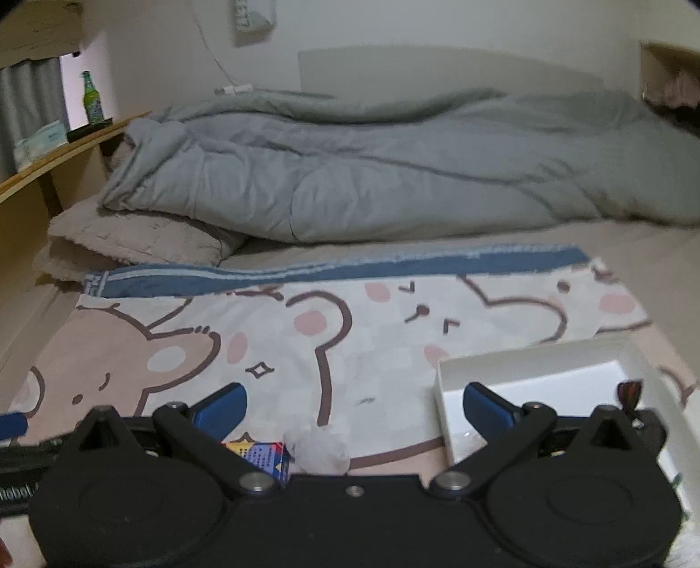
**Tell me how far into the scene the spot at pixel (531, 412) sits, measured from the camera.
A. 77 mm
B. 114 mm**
A. 77 mm

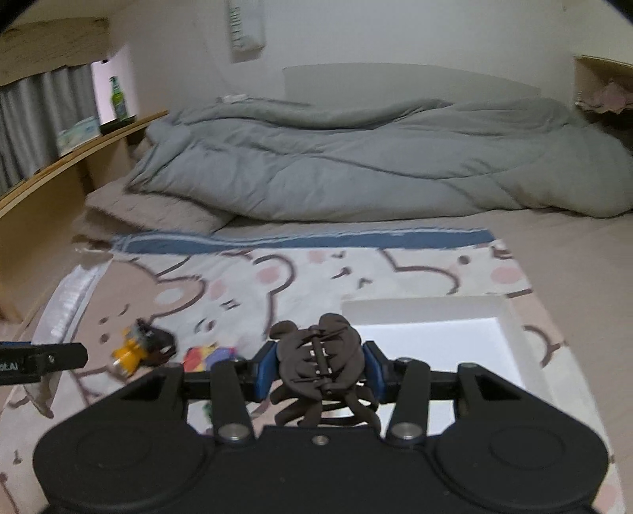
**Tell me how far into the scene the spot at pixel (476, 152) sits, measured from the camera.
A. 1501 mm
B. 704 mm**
B. 704 mm

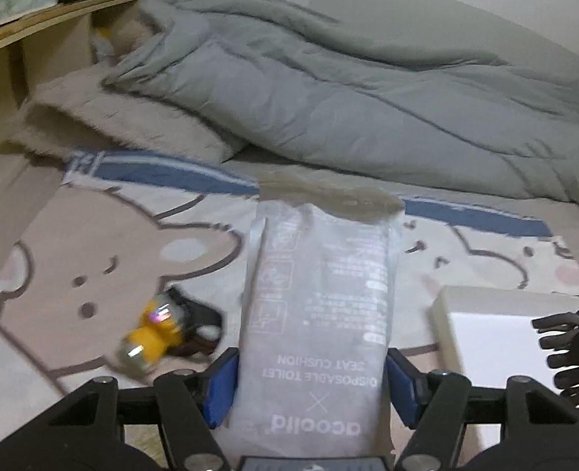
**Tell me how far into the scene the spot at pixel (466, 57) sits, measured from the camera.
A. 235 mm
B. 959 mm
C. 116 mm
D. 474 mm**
B. 959 mm

